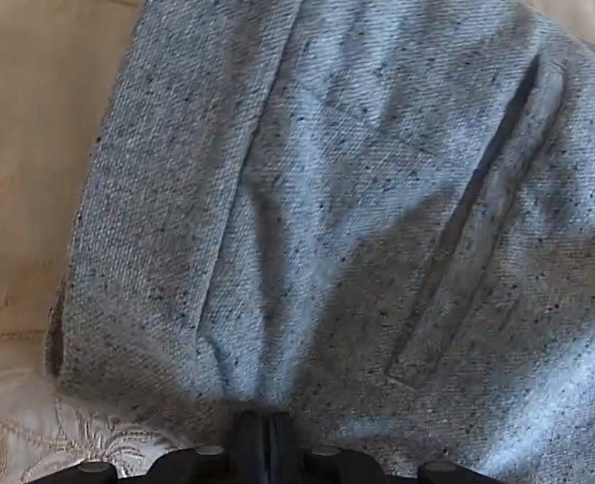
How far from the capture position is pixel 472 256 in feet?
0.38

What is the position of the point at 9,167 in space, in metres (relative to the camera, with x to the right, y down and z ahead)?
(-0.090, -0.026, 0.148)

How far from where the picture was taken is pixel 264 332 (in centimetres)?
11.5

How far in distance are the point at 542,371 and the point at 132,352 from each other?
3.84 inches

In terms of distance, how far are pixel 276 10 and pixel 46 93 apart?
3.71 inches

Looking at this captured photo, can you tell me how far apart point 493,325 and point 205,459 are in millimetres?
72

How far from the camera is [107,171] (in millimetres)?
103

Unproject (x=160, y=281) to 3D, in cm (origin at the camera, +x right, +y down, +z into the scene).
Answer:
(-2.9, 0.8, 10.8)

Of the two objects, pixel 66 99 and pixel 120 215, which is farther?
pixel 66 99

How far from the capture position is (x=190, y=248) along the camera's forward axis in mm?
107

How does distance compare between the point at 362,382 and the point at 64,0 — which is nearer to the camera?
the point at 362,382

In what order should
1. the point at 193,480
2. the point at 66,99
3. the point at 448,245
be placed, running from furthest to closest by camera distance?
the point at 66,99, the point at 448,245, the point at 193,480

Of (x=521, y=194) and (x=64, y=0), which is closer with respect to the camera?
(x=521, y=194)

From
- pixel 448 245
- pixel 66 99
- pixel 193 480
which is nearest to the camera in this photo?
pixel 193 480

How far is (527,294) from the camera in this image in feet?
0.38

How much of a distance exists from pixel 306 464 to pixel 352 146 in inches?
2.60

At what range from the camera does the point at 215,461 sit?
94 mm

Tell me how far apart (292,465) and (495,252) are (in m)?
0.07

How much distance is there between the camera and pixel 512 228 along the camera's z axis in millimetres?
117

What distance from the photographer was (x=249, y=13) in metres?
0.10

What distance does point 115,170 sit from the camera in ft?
0.34

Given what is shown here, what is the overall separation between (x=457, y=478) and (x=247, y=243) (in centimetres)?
6.2

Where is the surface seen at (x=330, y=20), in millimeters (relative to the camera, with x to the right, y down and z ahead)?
(7, -46, 103)
